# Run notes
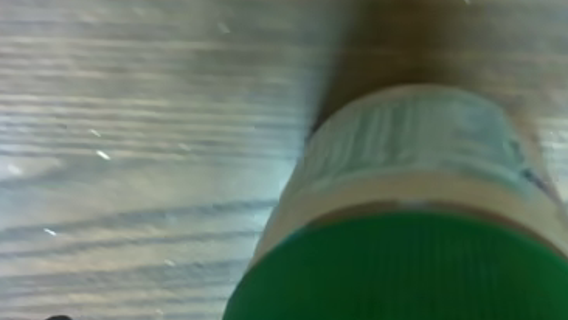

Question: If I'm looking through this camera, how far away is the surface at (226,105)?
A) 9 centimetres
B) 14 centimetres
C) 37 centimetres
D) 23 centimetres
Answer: B

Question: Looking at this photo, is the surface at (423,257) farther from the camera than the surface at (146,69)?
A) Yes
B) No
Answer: B

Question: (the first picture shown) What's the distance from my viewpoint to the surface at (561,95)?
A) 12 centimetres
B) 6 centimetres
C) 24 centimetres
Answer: A

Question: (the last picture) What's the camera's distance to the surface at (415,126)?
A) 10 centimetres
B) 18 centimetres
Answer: A

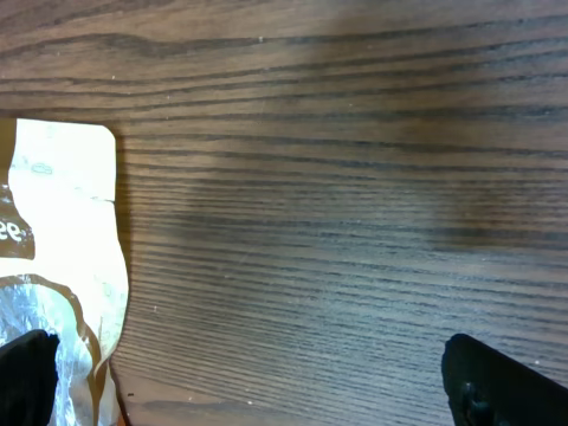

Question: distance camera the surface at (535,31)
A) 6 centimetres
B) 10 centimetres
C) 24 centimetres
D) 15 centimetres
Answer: B

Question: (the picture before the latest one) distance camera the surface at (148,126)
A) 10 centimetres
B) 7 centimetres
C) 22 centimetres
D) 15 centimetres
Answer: D

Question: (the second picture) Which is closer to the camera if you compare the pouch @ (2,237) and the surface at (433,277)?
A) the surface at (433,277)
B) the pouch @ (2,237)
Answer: A

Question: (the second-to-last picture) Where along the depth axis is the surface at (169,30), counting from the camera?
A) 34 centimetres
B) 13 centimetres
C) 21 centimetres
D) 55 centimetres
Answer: B

